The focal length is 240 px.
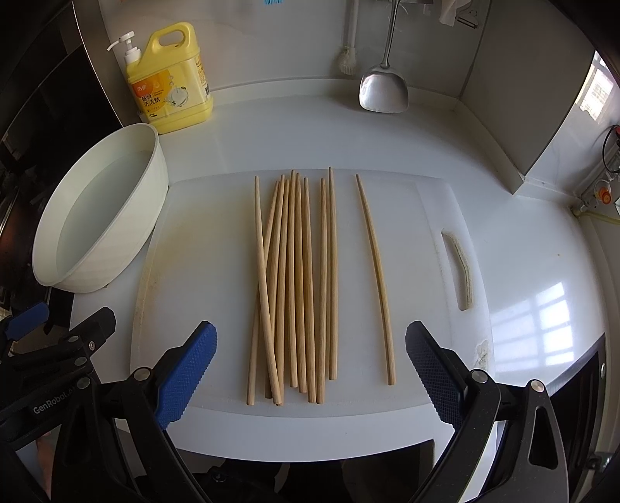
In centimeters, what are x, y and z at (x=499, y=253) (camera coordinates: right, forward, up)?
(25.7, 25.2, 1.5)

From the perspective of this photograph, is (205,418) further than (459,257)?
No

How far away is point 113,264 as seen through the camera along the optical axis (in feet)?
0.687

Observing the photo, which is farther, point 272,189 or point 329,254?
point 272,189

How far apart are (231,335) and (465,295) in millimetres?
244

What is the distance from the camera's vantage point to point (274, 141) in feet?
1.073

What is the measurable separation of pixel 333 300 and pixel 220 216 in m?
0.158

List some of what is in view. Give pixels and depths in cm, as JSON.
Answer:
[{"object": "yellow dish-soap jug", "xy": [171, 81], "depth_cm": 26.0}, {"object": "single chopstick", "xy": [379, 278], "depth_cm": 22.3}, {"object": "white cutting board", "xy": [202, 271], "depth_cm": 23.0}, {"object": "white brush", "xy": [347, 62], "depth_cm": 32.6}, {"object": "metal spatula", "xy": [384, 89], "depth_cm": 32.4}]

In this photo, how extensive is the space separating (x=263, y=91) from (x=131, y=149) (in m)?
0.280

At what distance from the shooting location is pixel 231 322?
0.685ft

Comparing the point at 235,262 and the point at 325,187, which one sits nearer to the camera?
the point at 235,262

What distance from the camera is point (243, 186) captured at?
0.905ft

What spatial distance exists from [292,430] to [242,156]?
1.129 feet

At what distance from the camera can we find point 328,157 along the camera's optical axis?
0.309 metres

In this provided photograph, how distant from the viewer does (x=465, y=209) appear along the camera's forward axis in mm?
280

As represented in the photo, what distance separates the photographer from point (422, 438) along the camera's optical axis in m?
0.161

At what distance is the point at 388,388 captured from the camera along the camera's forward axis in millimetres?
184

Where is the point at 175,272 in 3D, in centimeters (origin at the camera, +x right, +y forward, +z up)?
(-14.8, 22.9, -0.9)
